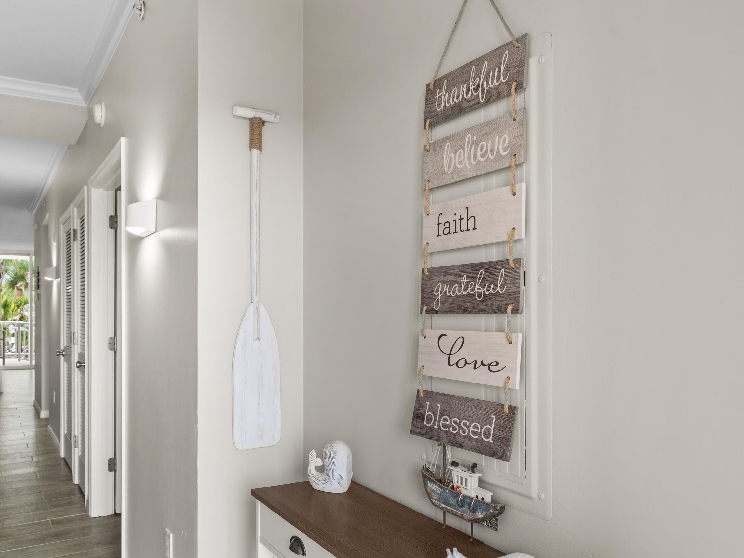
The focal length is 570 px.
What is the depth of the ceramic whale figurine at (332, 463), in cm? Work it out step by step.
Edge pixels: (332, 441), (332, 492)
True size ≈ 14.7 cm
Size in the image = 492 - 441 = 51 px
Depth = focal length · true size / size in the image = 570 · 14.7 / 51 = 164.3 cm
